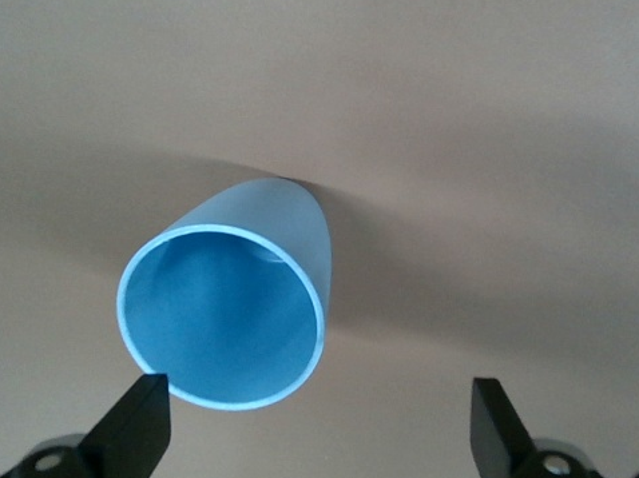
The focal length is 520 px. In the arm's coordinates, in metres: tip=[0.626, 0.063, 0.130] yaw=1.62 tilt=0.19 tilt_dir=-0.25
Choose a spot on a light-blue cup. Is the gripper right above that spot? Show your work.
Light-blue cup: pixel (223, 298)
Spot straight below the gripper: (350, 237)
Error right in the image ≈ -0.062 m
Error up in the image ≈ -0.018 m
Image right, in the arm's axes = (cos(yaw), sin(yaw)) = (cos(1.62), sin(1.62)) = (-0.049, 0.999)
Image up, in the arm's axes = (-sin(yaw), cos(yaw)) = (-0.999, -0.049)
Move = error right · image right + error up · image up = -0.062 · (-0.049, 0.999) + (-0.018) · (-0.999, -0.049) = (0.021, -0.061) m
Goal = tip + move = (0.626, 0.063) + (0.021, -0.061) = (0.647, 0.002) m
Distance to move = √(0.021² + (-0.061)²) = 0.065 m
Lined up (within 0.02 m)? 0.065 ≥ 0.02, so no
